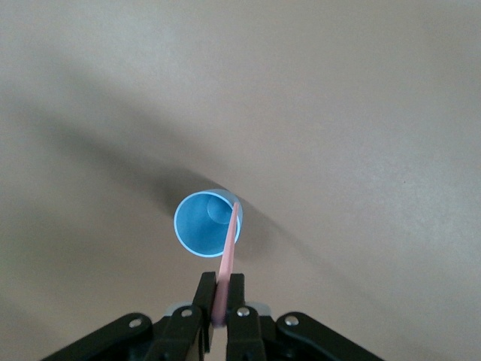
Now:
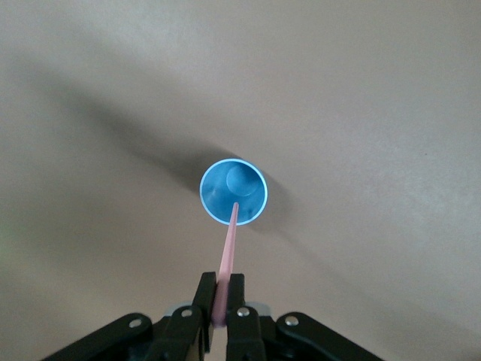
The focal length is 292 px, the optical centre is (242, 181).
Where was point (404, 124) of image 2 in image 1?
[382, 152]
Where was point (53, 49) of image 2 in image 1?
[41, 79]
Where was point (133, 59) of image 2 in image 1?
[116, 89]
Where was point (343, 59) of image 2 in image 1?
[319, 89]
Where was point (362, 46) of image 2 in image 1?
[338, 76]
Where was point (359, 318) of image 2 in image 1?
hidden
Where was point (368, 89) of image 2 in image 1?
[345, 118]
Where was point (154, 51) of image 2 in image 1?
[136, 82]
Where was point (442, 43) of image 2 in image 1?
[416, 73]
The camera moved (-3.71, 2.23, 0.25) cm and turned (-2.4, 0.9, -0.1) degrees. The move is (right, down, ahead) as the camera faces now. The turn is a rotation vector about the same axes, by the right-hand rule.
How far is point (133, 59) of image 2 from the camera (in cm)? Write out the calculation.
In image 1: (116, 89)
Lens distortion: small
Corrected for the turn = (116, 89) rotated by (2.4, -0.9, 0.1) degrees = (109, 74)
Parallax in x = 109 - 133 = -24 px
Pixels from centre = 109 - 242 = -133 px
Depth = (focal length * move right - pixels from centre * move ahead) / parallax = (292 * (-3.71) - (-133) * 0.25) / (-24) = (-1083.32 - (-33.25)) / (-24) = -1050.07 / (-24) = 43.8 cm
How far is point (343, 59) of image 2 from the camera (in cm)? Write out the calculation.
In image 1: (319, 89)
Lens distortion: small
Corrected for the turn = (319, 89) rotated by (2.4, -0.9, 0.1) degrees = (315, 76)
Parallax in x = 315 - 343 = -28 px
Pixels from centre = 315 - 242 = 73 px
Depth = (focal length * move right - pixels from centre * move ahead) / parallax = (292 * (-3.71) - 73 * 0.25) / (-28) = (-1083.32 - 18.25) / (-28) = -1101.57 / (-28) = 39.3 cm
